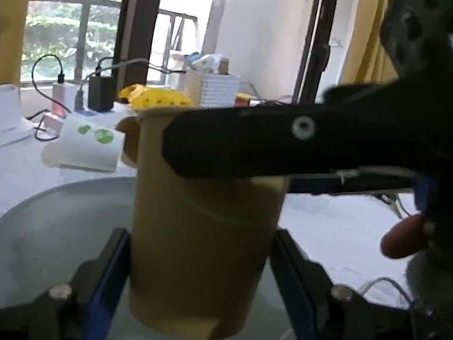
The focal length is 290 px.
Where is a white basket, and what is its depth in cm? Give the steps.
Position in the image: (207, 90)
Opposite edges: (185, 87), (236, 93)
Apparent size = √((236 - 185)² + (93 - 87)²) = 51 px
True size ≈ 11.8 cm
Depth = focal length × true size / apparent size = 290 × 11.8 / 51 = 67.1 cm
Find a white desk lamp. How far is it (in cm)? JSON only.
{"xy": [1, 124], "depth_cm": 39.6}
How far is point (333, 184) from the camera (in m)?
0.151
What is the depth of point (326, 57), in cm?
108.9
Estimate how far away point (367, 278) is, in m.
0.254
